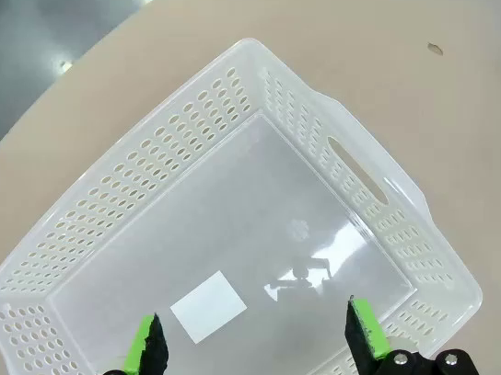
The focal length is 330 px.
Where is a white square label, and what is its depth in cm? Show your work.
Position in the image: (207, 306)
Opposite edges: (194, 289), (221, 326)
Size in pixels = √((221 − 194)² + (326 − 289)²) = 46 px
True size ≈ 3.5 cm
Distance = focal length × true size ÷ size in pixels = 330 × 3.5 ÷ 46 = 25.1 cm
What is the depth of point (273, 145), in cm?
25.2
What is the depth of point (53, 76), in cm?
138.2
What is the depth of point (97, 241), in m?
0.261
